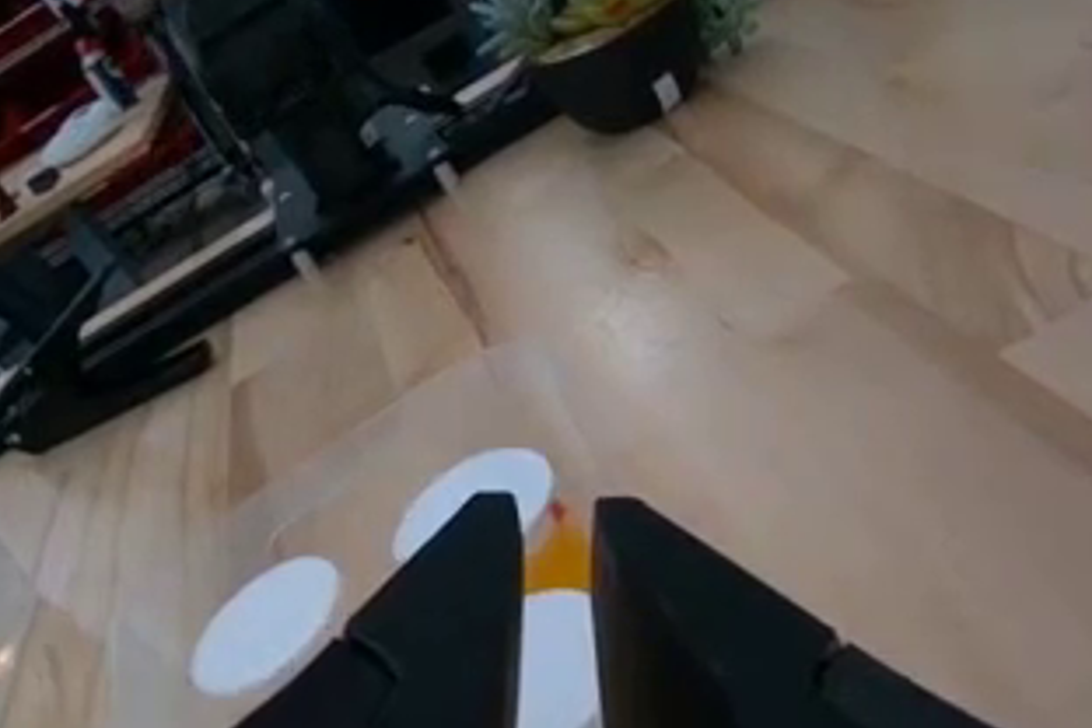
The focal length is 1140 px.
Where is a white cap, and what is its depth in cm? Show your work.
Location: (264, 635)
Edges: (206, 691), (330, 567)
Size in pixels = sqrt((330 - 206)^2 + (691 - 567)^2) = 175 px
Real size: about 4.3 cm
Depth = focal length * real size / size in pixels = 1140 * 4.3 / 175 = 28.0 cm
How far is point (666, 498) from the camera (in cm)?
36.7
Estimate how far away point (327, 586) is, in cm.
29.3
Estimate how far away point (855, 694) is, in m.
0.067
